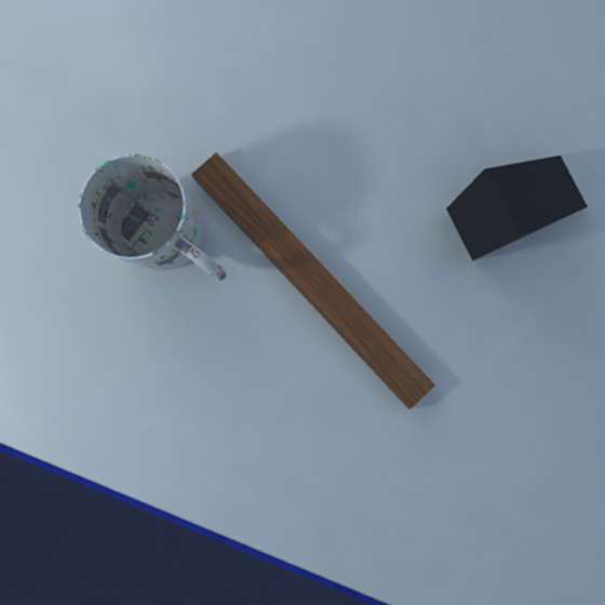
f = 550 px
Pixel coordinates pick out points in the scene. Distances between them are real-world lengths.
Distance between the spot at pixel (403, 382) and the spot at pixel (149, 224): 10 inches
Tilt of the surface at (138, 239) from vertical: 90 degrees
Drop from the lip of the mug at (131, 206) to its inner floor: 3 inches
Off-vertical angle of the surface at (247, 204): 90 degrees
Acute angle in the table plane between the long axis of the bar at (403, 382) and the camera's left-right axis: 47 degrees
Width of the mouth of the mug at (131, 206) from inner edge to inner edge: 3 inches
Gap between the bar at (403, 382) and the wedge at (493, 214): 4 inches
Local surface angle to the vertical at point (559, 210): 46 degrees
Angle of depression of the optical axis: 85 degrees
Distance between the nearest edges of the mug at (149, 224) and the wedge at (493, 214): 8 inches
